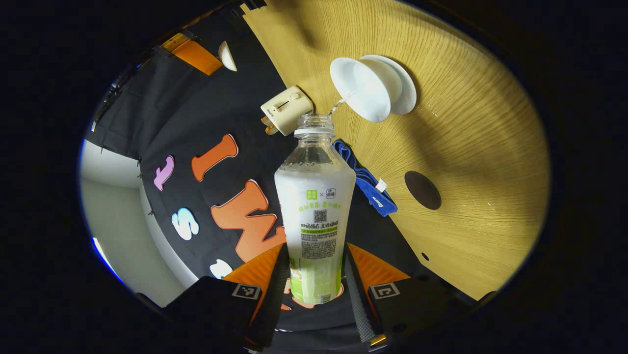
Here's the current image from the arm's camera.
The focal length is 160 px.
Estimate how far from the lens the point at 272,153 is.
Estimated at 649 mm.
Distance of the point at 272,153 relative to the point at 323,281?
Looks like 617 mm.
Please tell me the depth of the point at 433,158 as seen from the camera.
Depth: 153 mm.
